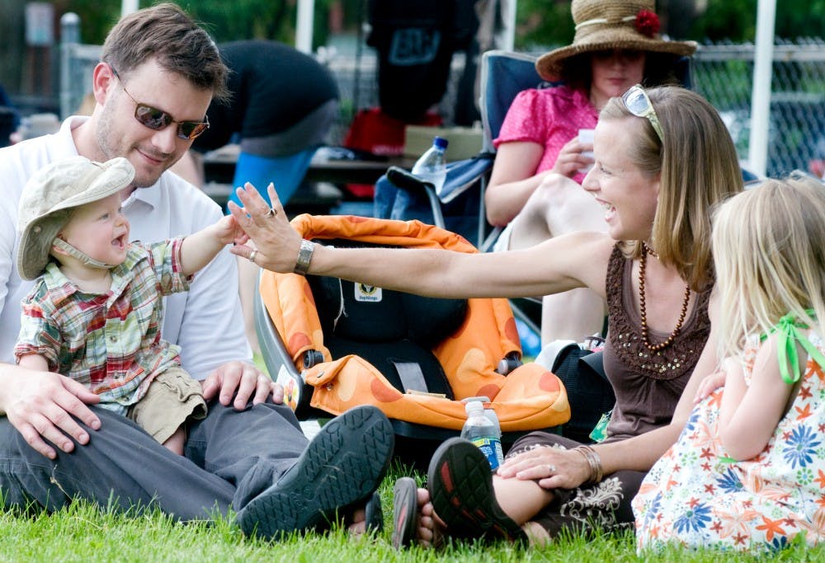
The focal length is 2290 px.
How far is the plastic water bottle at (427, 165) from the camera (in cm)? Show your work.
Edges: (447, 140), (418, 179)
Physical size ≈ 22.4 cm
Size in the image = √((447 − 418)² + (179 − 140)²) = 49 px
Distance from the camera = focal length × physical size / size in the image = 2290 × 22.4 / 49 = 1046.9 cm
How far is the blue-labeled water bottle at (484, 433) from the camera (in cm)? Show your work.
Edges: (485, 397), (493, 471)
Physical size ≈ 21.3 cm
Size in the image = √((493 − 485)² + (471 − 397)²) = 74 px
Distance from the camera = focal length × physical size / size in the image = 2290 × 21.3 / 74 = 659.1 cm
